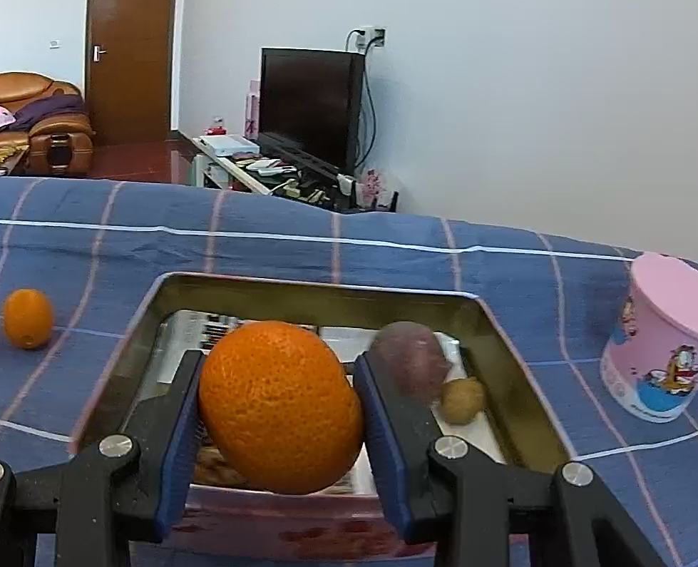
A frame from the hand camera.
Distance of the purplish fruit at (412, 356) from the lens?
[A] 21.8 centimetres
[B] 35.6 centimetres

[A] 21.8 centimetres

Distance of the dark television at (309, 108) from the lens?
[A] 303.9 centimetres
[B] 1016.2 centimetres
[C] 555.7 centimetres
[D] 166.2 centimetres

[D] 166.2 centimetres

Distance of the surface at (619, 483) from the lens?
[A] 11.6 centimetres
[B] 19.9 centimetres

[B] 19.9 centimetres

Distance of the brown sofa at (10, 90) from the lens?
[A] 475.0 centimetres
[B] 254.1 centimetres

[B] 254.1 centimetres

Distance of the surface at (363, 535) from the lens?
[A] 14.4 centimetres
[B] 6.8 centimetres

[A] 14.4 centimetres

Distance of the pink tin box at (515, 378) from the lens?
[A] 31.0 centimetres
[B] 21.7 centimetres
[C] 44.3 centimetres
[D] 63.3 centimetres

[B] 21.7 centimetres

